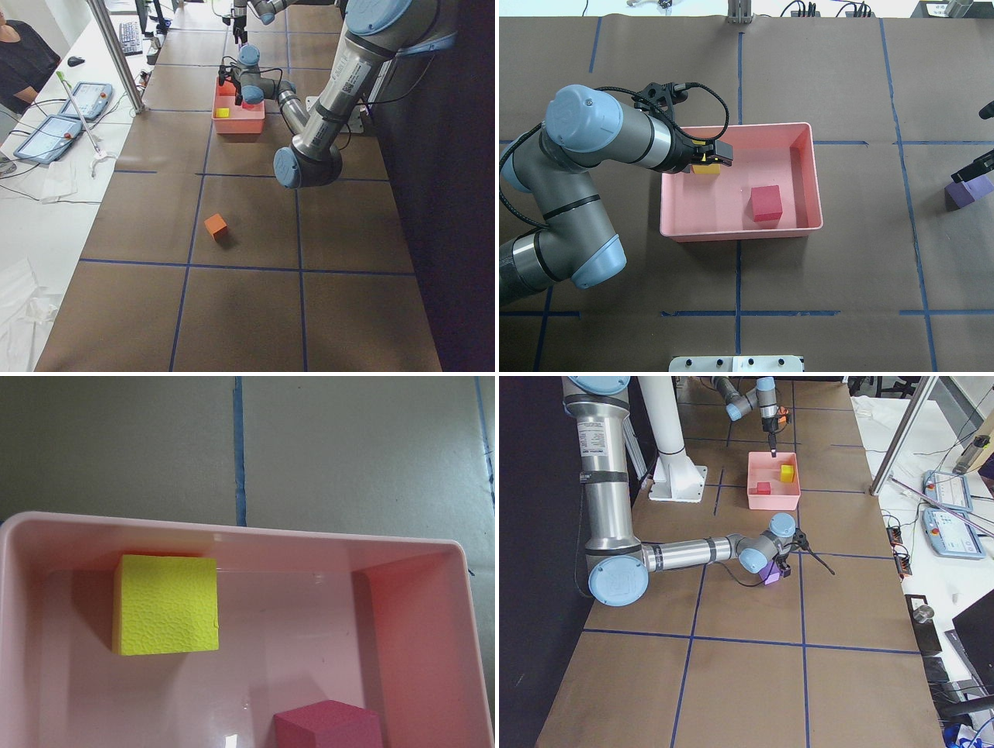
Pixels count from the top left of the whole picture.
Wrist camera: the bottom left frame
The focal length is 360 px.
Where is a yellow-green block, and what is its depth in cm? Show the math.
Position in the image: (165, 604)
Edges: (165, 556), (165, 653)
Size in the image = 653 - 556 = 97 px
Actual size ~ 6.2 cm
Depth = focal length * actual size / size in the image = 360 * 6.2 / 97 = 23.0 cm
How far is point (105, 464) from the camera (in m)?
0.291
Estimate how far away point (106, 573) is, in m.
0.274
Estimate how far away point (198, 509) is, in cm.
31.8
